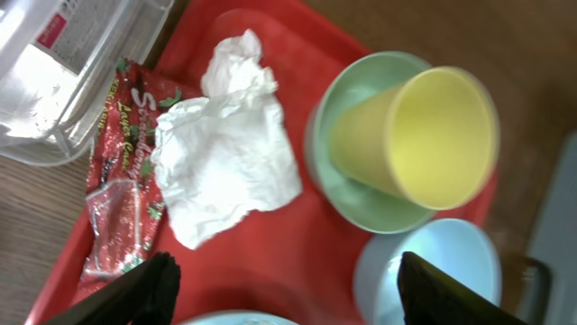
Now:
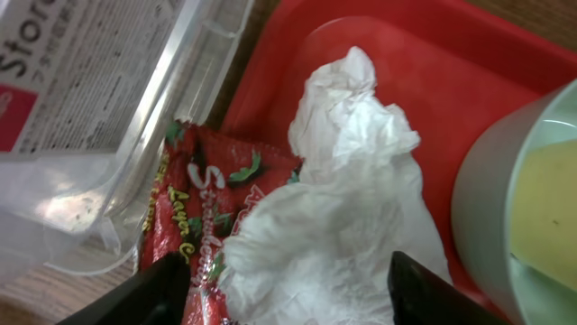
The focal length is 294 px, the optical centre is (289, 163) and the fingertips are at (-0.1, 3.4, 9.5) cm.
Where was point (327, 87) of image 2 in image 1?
[228, 52]
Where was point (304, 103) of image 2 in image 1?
[212, 62]
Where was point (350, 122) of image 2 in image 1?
[239, 73]
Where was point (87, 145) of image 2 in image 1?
[69, 62]
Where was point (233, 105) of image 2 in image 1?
[162, 58]
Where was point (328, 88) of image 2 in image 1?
[229, 53]
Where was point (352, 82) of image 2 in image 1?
[245, 52]
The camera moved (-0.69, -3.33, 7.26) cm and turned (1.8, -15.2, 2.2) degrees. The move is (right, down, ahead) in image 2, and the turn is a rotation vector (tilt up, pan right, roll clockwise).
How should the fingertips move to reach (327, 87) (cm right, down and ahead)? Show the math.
Match in image 1: (228, 52)
Lens distortion: small
Corrected for the turn = (228, 52) rotated by (-1.8, 15.2, -2.2) degrees = (303, 65)
Parallax in x = 303 − 327 = -24 px
Pixels from centre = 303 − 289 = 14 px
Depth = (focal length × move right − pixels from centre × move ahead) / parallax = (294 × (-0.69) − 14 × 7.26) / (-24) = (-202.86 − 101.64) / (-24) = -304.5 / (-24) = 12.7 cm
Right of the camera = (x − centre x) × depth / focal length = (327 − 289) × 12.7 / 294 = 1.6 cm
Down from the camera = (y − centre y) × depth / focal length = (87 − 163) × 12.7 / 294 = -3.3 cm
Offset = (right, down, depth) − fingertips = (1.6, -3.3, 12.7) − (-0.1, 3.4, 9.5) = (1.7, -6.7, 3.2) cm
Between the fingers? no
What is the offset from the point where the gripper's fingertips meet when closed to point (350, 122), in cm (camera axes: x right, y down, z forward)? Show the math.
Match in image 1: (239, 73)
Lens distortion: small
Corrected for the turn = (239, 73) rotated by (-1.8, 15.2, -2.2) degrees = (314, 84)
Parallax in y = 84 − 122 = -38 px
Pixels from centre = 84 − 163 = -79 px
Depth = (focal length × move down − pixels from centre × move ahead) / parallax = (294 × (-3.33) − (-79) × 7.26) / (-38) = (-979.02 − (-573.54)) / (-38) = -405.48 / (-38) = 10.7 cm
Right of the camera = (x − centre x) × depth / focal length = (350 − 289) × 10.7 / 294 = 2.2 cm
Down from the camera = (y − centre y) × depth / focal length = (122 − 163) × 10.7 / 294 = -1.5 cm
Offset = (right, down, depth) − fingertips = (2.2, -1.5, 10.7) − (-0.1, 3.4, 9.5) = (2.3, -4.9, 1.2) cm
Between the fingers? no
